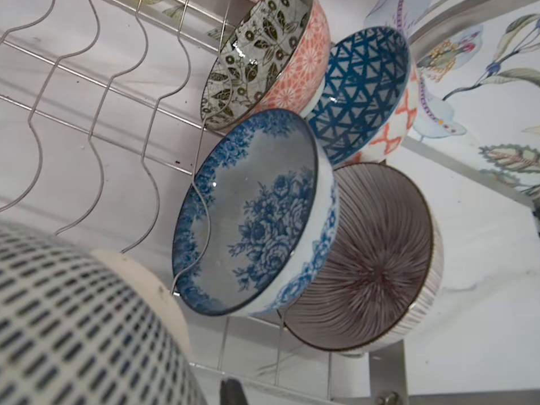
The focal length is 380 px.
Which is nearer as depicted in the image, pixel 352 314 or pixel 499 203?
pixel 352 314

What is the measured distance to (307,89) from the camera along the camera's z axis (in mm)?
255

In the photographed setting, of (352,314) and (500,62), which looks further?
(500,62)

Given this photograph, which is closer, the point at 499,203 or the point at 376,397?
the point at 376,397

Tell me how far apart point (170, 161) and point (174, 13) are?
0.541 feet

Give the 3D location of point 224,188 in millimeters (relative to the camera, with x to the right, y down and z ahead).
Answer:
(-34, -10, 268)

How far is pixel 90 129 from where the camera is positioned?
0.28 m

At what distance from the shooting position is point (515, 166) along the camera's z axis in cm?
57.7

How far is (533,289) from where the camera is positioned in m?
0.49

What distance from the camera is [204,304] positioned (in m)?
0.21

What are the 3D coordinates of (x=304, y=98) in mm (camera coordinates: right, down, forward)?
(20, -65, 259)

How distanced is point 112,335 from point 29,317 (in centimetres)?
1.4

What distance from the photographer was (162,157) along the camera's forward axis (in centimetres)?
30.2

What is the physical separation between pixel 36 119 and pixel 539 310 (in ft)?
1.74

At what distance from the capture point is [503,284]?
0.47 meters

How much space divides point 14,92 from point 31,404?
0.934 feet

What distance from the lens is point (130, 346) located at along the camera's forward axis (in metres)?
0.06

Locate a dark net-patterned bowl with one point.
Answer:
[16, 363]
